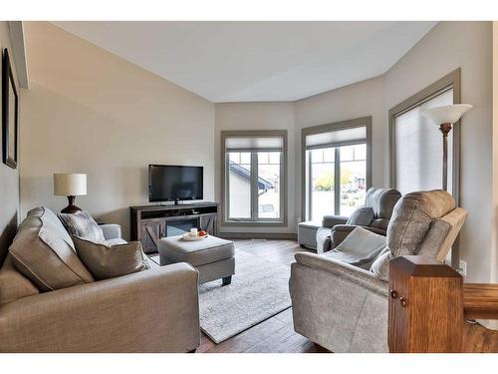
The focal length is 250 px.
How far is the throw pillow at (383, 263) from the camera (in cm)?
138.2
